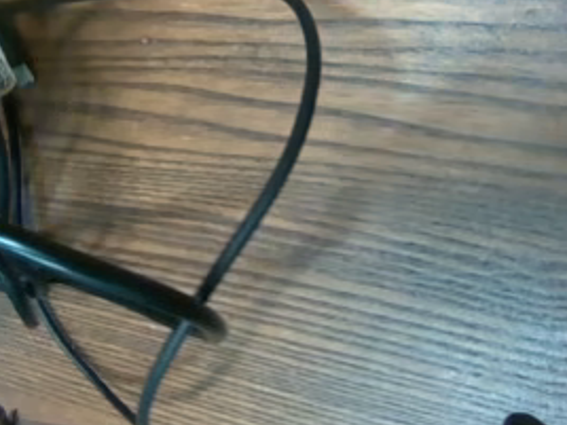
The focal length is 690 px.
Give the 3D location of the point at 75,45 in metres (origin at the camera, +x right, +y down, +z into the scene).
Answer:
(-0.066, -0.053, 0.216)

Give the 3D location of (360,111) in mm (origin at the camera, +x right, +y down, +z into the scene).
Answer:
(21, -27, 183)

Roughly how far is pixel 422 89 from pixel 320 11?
0.111ft

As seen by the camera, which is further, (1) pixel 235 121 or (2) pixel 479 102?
(1) pixel 235 121

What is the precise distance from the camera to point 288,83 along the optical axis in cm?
18.9

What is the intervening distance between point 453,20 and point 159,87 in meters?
0.090

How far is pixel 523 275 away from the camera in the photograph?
180 millimetres

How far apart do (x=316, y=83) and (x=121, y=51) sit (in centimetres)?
6.5

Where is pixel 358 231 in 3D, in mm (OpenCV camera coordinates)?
(21, 5, 196)

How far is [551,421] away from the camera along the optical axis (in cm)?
19.0

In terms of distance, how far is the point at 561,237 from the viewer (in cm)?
17.2

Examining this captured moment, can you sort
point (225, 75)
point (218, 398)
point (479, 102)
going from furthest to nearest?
1. point (218, 398)
2. point (225, 75)
3. point (479, 102)

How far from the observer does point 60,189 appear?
239mm

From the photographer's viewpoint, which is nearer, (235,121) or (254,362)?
(235,121)

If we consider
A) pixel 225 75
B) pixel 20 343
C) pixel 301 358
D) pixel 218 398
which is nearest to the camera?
pixel 225 75

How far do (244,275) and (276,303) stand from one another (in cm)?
1.3

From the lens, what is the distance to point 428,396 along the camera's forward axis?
8.01 inches

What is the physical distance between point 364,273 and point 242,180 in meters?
0.045

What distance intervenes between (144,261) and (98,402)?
7.2 cm

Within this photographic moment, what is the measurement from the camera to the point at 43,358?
0.896 ft

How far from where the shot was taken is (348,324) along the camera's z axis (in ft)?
0.680

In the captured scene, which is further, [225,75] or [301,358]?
[301,358]

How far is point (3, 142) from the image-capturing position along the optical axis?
0.232 m
